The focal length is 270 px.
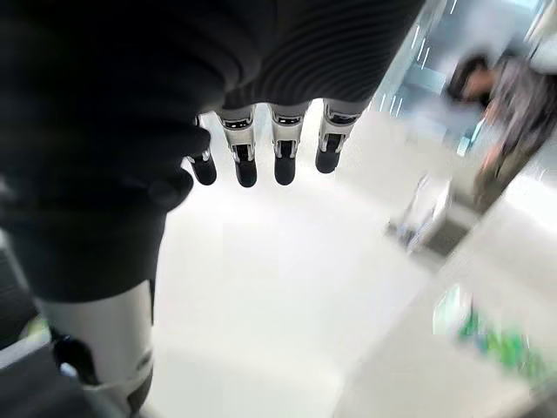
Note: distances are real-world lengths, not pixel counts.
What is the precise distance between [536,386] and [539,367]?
0.065ft

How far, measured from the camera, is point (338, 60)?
7.0 cm

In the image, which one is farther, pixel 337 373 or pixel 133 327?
pixel 337 373

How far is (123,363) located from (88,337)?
0.044 ft

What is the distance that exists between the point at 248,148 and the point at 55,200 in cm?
11.5

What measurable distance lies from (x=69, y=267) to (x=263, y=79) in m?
0.062

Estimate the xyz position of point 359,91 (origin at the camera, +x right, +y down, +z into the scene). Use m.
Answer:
(0.028, -0.039, 0.082)

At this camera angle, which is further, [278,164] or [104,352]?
[278,164]

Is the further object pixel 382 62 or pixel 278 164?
pixel 278 164

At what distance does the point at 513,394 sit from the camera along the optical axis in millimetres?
266

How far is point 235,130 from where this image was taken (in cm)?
12.6

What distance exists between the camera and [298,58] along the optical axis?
2.65 inches

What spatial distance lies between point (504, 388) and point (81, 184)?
1.346 feet

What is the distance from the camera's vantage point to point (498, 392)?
0.944 ft

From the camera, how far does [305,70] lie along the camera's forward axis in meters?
0.071

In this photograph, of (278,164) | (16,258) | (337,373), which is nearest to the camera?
(16,258)

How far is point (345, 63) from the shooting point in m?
0.070

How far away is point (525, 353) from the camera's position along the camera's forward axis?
28.2 centimetres

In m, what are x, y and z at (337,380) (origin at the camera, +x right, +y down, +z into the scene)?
(0.241, 0.525, 0.914)

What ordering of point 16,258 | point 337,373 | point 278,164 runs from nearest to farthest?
point 16,258, point 278,164, point 337,373

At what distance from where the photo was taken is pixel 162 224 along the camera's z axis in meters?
0.065

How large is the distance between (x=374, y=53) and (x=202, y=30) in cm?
4.3

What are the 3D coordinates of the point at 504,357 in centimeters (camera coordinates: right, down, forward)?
(26.8, 15.1, 30.3)
